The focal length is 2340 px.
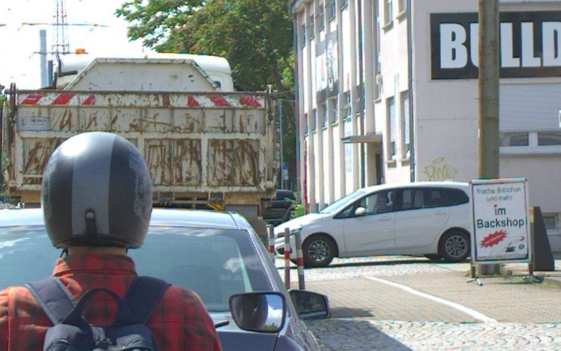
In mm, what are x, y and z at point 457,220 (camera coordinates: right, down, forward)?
(3520, 895, 46612)

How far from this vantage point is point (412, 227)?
46414 millimetres

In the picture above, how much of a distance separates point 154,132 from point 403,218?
2517cm

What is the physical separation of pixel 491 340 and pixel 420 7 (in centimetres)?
3076

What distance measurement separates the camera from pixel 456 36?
164 feet

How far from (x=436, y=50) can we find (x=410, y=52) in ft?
18.4

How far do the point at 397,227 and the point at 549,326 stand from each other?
22236mm

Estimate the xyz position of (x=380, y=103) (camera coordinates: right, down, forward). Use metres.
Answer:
(2.75, -1.95, 64.09)

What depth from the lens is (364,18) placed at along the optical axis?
2688 inches

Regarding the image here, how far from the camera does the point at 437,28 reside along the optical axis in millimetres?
49796

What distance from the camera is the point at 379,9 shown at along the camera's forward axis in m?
63.9

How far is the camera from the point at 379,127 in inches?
2520

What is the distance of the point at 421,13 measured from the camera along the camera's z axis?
51.9 meters

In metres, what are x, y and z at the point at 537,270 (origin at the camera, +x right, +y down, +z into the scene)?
(3.98, 1.46, 36.35)

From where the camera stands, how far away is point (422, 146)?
174 feet

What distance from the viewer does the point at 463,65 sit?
4985cm
